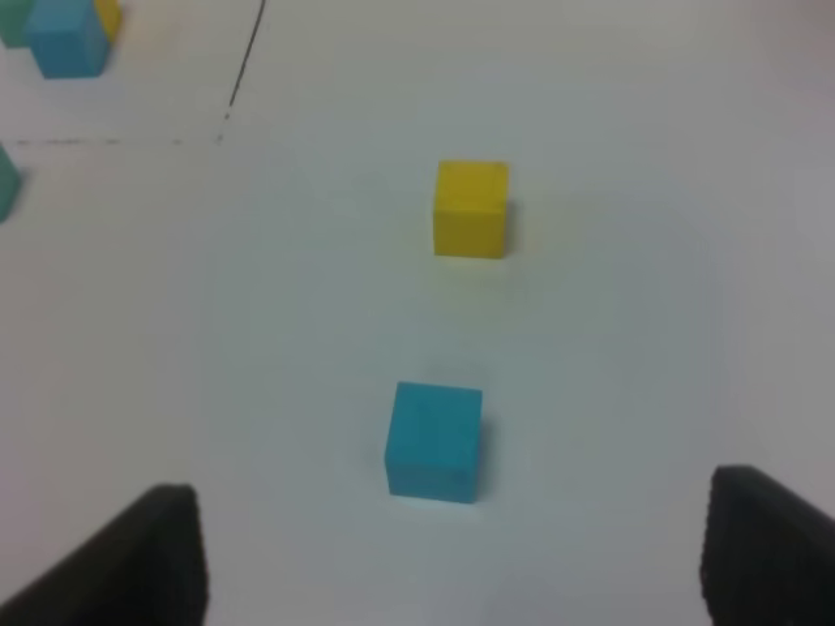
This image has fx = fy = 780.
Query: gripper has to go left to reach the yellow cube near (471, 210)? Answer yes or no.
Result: no
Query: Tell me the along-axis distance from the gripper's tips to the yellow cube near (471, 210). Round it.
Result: 32cm
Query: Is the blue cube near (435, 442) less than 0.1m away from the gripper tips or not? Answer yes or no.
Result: no
